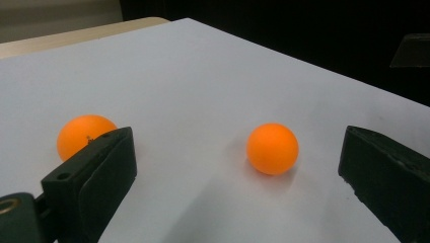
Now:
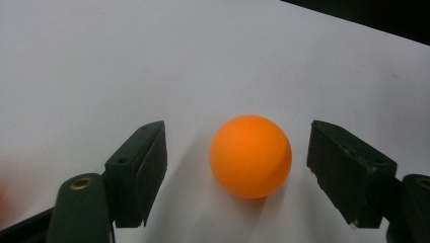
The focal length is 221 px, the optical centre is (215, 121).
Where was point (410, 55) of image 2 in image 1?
[394, 105]
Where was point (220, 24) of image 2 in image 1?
[250, 73]
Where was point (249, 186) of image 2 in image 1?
[273, 165]
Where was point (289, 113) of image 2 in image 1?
[299, 135]
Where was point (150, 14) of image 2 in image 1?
[200, 62]
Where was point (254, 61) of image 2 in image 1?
[274, 99]
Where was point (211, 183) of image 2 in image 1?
[245, 170]
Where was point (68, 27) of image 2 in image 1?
[146, 66]
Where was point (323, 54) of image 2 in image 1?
[326, 99]
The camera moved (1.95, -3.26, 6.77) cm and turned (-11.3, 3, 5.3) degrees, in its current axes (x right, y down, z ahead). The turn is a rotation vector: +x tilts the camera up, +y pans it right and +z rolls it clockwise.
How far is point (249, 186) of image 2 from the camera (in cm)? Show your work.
Match in image 1: (273, 165)
Lens distortion: small
With the camera's turn undone = (273, 165) rotated by (11.3, -3, -5.3) degrees = (262, 116)
Parallax in y = 116 - 186 = -70 px
Pixels from centre = 116 - 121 = -5 px
Depth = (focal length * move down - pixels from centre * move ahead) / parallax = (221 * (-3.26) - (-5) * 6.77) / (-70) = (-720.46 - (-33.85)) / (-70) = -686.61 / (-70) = 9.8 cm
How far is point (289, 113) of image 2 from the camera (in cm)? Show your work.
Match in image 1: (299, 135)
Lens distortion: small
With the camera's turn undone = (299, 135) rotated by (11.3, -3, -5.3) degrees = (286, 84)
Parallax in y = 84 - 113 = -29 px
Pixels from centre = 84 - 121 = -37 px
Depth = (focal length * move down - pixels from centre * move ahead) / parallax = (221 * (-3.26) - (-37) * 6.77) / (-29) = (-720.46 - (-250.49)) / (-29) = -469.97 / (-29) = 16.2 cm
